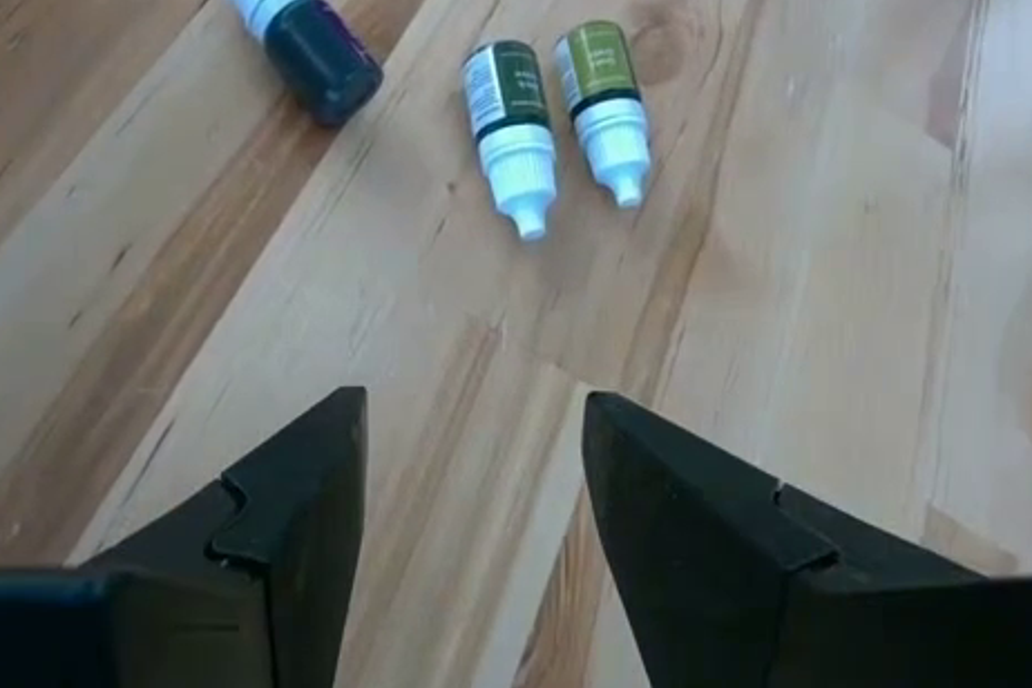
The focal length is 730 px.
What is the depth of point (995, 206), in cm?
24.7
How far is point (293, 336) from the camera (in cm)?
15.8
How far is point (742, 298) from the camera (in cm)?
20.0
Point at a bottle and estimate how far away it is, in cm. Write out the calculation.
Pixel: (331, 70)
Opposite edges: (267, 48), (323, 0)
Size in the image = √((323 − 267)² + (48 − 0)²) = 74 px
Physical size ≈ 1.7 cm
Distance = focal length × physical size / size in the image = 730 × 1.7 / 74 = 16.8 cm
